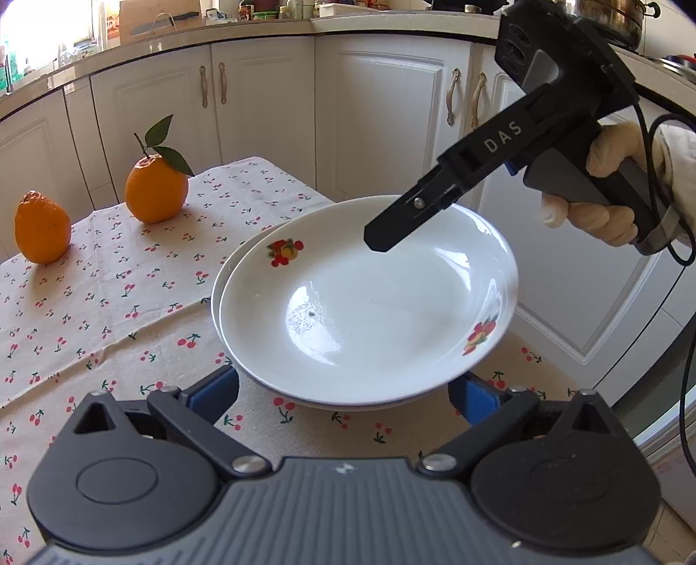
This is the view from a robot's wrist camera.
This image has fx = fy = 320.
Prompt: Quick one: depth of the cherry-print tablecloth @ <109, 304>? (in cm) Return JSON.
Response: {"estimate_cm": 23.5}

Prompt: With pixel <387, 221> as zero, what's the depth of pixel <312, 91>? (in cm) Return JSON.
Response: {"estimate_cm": 84.5}

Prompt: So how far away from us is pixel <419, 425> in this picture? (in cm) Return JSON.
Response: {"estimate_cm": 17.3}

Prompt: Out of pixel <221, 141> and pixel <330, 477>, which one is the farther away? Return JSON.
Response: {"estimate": "pixel <221, 141>"}

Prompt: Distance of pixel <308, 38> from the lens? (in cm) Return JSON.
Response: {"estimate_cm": 85.0}

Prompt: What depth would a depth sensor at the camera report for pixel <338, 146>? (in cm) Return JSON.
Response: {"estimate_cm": 106.1}

